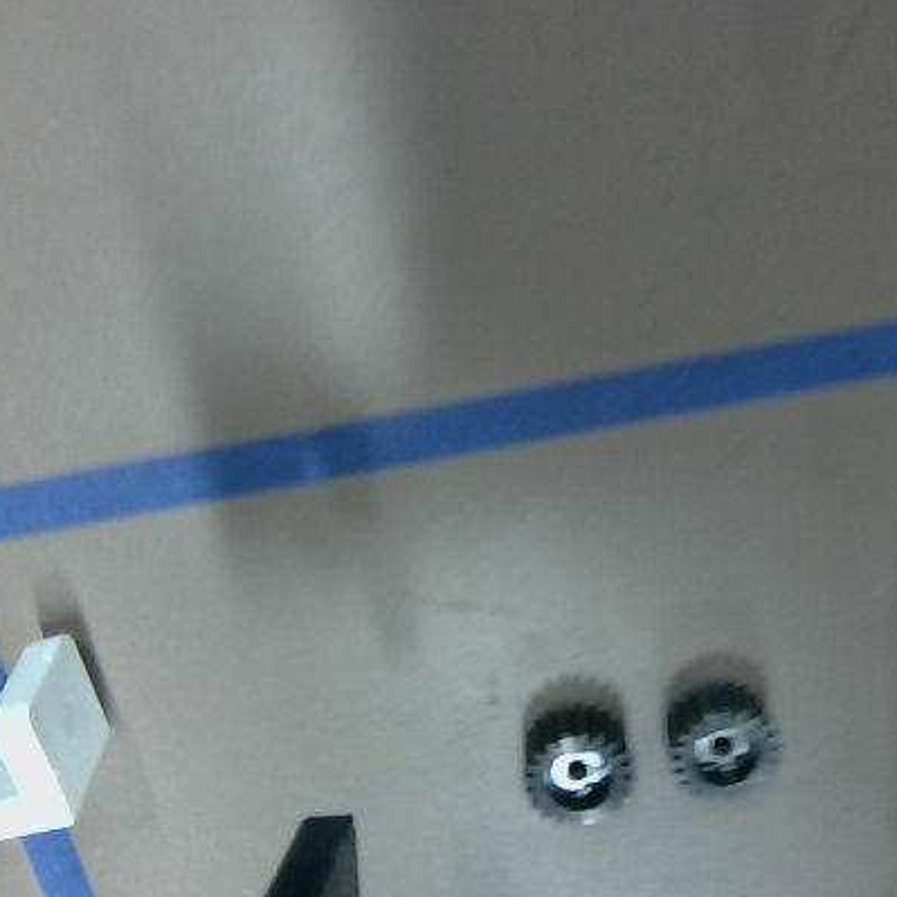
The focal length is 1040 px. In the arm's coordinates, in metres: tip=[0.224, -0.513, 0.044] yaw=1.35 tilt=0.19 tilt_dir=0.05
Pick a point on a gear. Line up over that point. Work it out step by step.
Gear: pixel (576, 751)
Spot straight below the gripper: (605, 687)
Gap right in the image ≈ -0.006 m
Gap up in the image ≈ -0.011 m
Image right, in the arm's axes = (cos(yaw), sin(yaw)) = (cos(1.35), sin(1.35)) = (0.219, 0.976)
Image up, in the arm's axes = (-sin(yaw), cos(yaw)) = (-0.976, 0.219)
Move = gap right * image right + gap up * image up = -0.006 * (0.219, 0.976) + (-0.011) * (-0.976, 0.219) = (0.009, -0.008) m
Target = tip + move = (0.224, -0.513) + (0.009, -0.008) = (0.233, -0.521) m
Distance to move = sqrt(0.009^2 + (-0.008)^2) = 0.012 m
Lined up before the move (within 0.02 m)? 0.012 < 0.02, so yes
